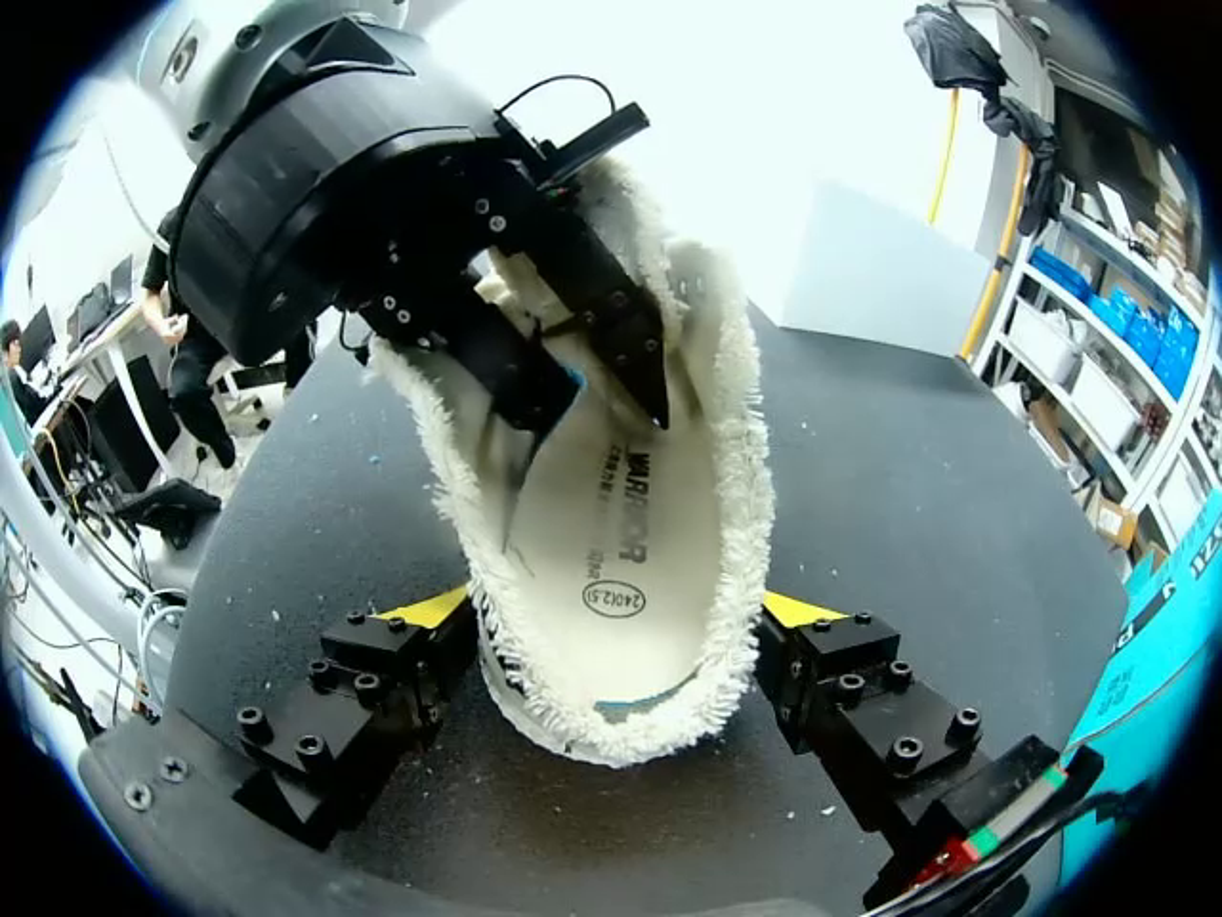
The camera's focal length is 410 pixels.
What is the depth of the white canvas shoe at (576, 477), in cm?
10.2
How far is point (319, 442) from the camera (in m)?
0.171
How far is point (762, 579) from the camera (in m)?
0.087
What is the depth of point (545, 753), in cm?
9.0
